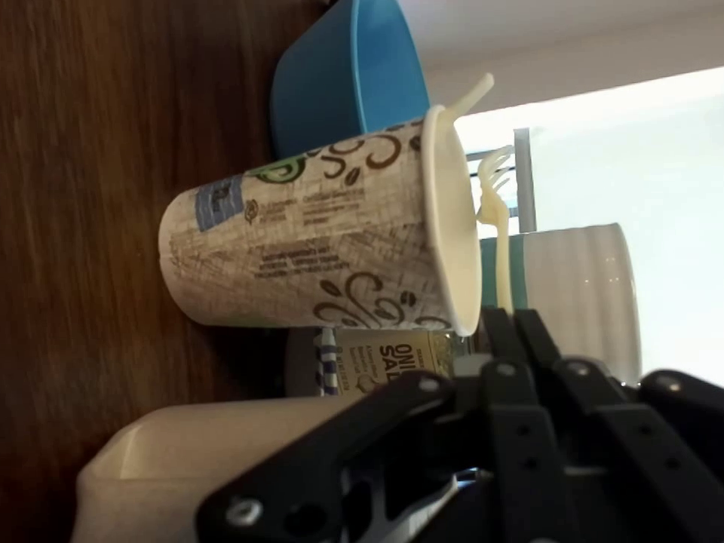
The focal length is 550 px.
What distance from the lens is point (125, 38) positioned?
22.9 cm

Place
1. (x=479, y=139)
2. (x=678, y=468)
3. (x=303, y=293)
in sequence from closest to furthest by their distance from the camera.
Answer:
(x=678, y=468)
(x=303, y=293)
(x=479, y=139)

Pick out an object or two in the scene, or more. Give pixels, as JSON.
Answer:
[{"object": "jar", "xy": [398, 362]}, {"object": "fork", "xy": [502, 234]}]

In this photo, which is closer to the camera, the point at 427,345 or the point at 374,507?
the point at 374,507

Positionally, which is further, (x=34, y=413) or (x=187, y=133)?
(x=187, y=133)

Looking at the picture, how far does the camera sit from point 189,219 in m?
0.228

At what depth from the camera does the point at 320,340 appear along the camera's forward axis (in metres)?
0.270

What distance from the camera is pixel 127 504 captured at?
143 mm

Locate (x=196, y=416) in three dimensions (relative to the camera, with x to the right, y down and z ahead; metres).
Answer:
(-0.059, 0.052, 0.204)

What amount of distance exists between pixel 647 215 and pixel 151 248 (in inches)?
50.58

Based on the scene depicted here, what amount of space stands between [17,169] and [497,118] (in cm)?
158.9

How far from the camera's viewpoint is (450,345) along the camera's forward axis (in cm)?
31.4

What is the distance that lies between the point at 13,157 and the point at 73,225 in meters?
0.027

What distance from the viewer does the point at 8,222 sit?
0.571 feet

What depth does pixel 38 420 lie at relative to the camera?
6.87 inches

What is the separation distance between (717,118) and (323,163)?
146.1cm

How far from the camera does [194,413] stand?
0.208 metres

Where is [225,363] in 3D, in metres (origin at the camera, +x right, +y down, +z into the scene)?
(-0.062, 0.042, 0.262)
